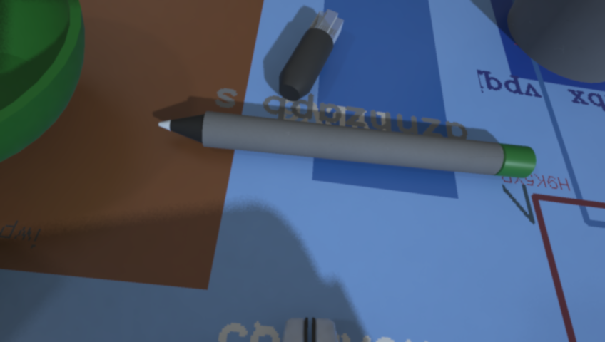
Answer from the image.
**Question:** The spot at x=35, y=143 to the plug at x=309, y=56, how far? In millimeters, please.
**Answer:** 103mm.

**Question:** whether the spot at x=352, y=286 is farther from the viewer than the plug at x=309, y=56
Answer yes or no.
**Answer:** No.

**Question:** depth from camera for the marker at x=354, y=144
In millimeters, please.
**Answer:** 129mm.

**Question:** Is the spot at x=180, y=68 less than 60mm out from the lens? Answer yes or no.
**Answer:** No.

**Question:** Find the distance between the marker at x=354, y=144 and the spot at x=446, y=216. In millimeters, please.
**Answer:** 43mm.

